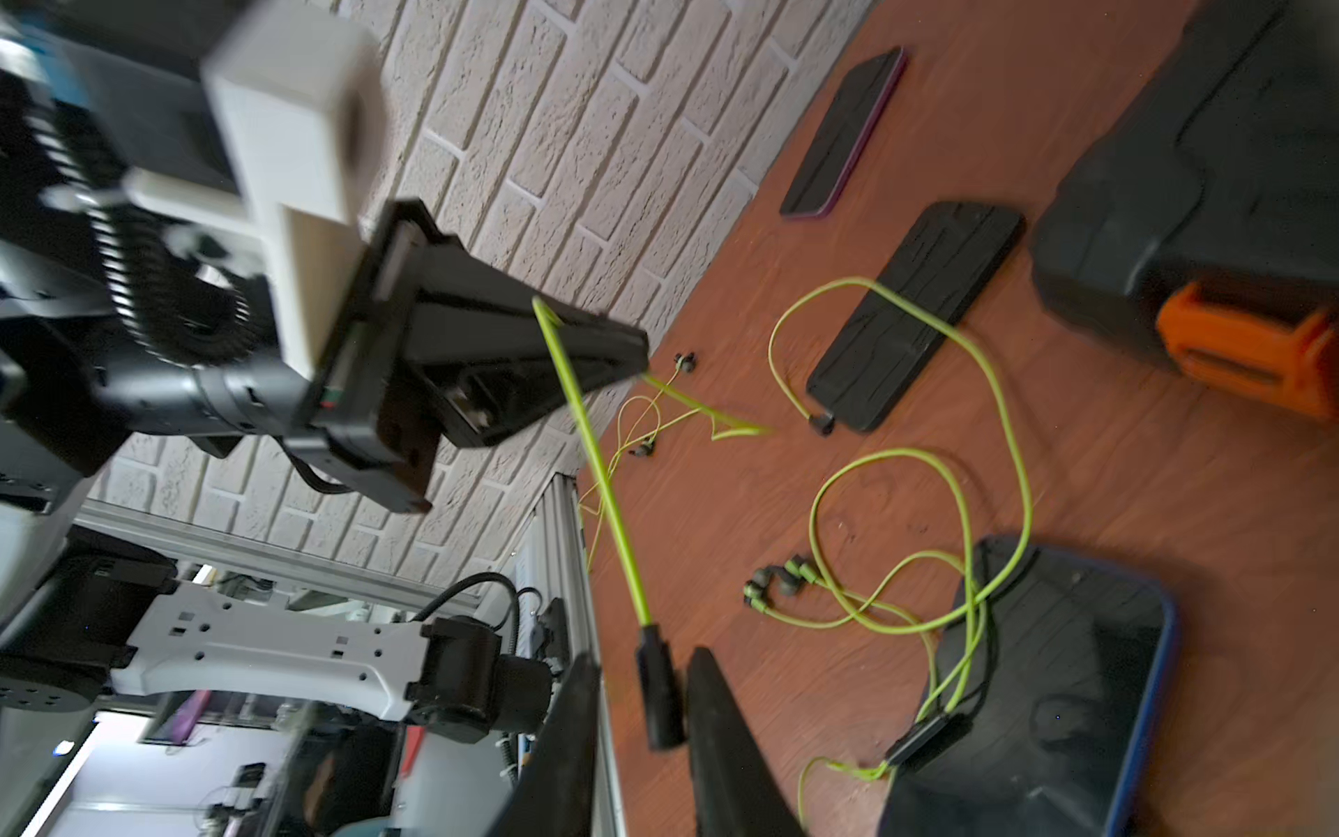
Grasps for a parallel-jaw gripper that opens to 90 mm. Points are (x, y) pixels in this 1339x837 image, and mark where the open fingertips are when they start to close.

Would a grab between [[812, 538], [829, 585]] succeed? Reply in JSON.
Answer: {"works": false, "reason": "slips"}

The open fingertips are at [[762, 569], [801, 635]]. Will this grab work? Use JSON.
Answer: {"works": false, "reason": "slips"}

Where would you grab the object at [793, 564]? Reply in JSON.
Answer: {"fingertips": [[786, 555], [800, 602]]}

